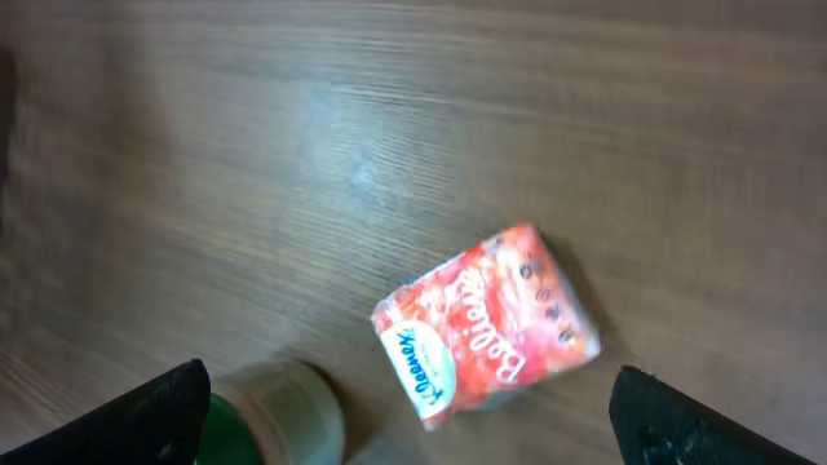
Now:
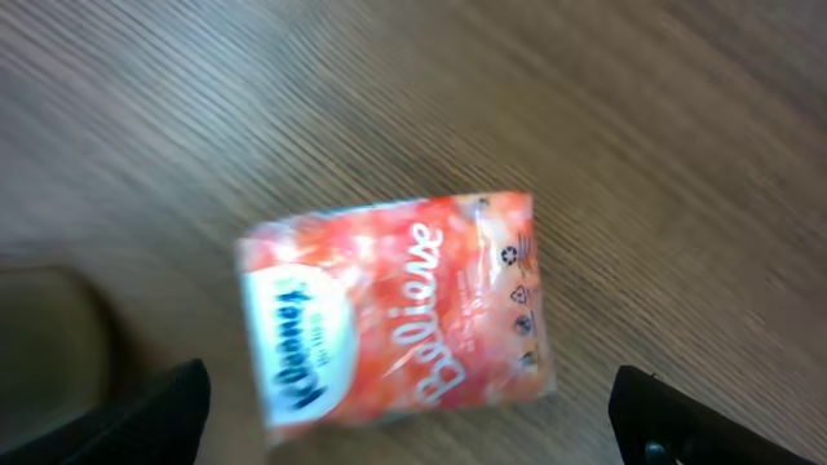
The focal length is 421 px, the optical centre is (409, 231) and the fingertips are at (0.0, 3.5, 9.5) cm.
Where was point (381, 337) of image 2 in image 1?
[464, 349]
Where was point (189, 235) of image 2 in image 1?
[349, 320]
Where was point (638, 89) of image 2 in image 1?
[609, 93]
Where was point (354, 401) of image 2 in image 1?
[463, 392]
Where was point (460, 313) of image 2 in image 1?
[508, 319]
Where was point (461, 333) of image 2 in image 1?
[513, 332]
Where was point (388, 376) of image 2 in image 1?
[477, 372]
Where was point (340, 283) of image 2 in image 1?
[429, 324]
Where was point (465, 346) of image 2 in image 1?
[518, 340]
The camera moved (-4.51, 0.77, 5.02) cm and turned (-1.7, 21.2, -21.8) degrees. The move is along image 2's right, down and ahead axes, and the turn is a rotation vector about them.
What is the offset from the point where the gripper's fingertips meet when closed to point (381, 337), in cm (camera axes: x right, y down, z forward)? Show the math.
In image 1: (464, 349)
Lens distortion: small
With the camera's turn undone = (464, 349) rotated by (1.7, -21.2, 21.8) degrees = (262, 322)
Shift in x = 262 - 381 = -119 px
Pixels from centre = 262 - 409 = -147 px
Depth = (focal length * move right - pixels from centre * move ahead) / shift = (421 * (-4.51) - (-147) * 5.02) / (-119) = (-1898.71 - (-737.94)) / (-119) = -1160.77 / (-119) = 9.8 cm
Right of the camera = (x - centre x) * depth / focal length = (381 - 409) * 9.8 / 421 = -0.7 cm
Down from the camera = (y - centre y) * depth / focal length = (337 - 231) * 9.8 / 421 = 2.5 cm
Offset = (right, down, depth) - fingertips = (-0.7, 2.5, 9.8) - (0.0, 3.5, 9.5) = (-0.7, -1.0, 0.3) cm
Between the fingers? maybe
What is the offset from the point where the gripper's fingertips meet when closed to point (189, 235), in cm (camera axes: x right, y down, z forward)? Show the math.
In image 1: (349, 320)
Lens distortion: small
With the camera's turn undone = (349, 320) rotated by (1.7, -21.2, 21.8) degrees = (145, 254)
Shift in x = 145 - 189 = -44 px
Pixels from centre = 145 - 409 = -264 px
Depth = (focal length * move right - pixels from centre * move ahead) / shift = (421 * (-4.51) - (-264) * 5.02) / (-44) = (-1898.71 - (-1325.28)) / (-44) = -573.43 / (-44) = 13.0 cm
Right of the camera = (x - centre x) * depth / focal length = (189 - 409) * 13.0 / 421 = -6.8 cm
Down from the camera = (y - centre y) * depth / focal length = (235 - 231) * 13.0 / 421 = 0.1 cm
Offset = (right, down, depth) - fingertips = (-6.8, 0.1, 13.0) - (0.0, 3.5, 9.5) = (-6.8, -3.4, 3.5) cm
Between the fingers? no
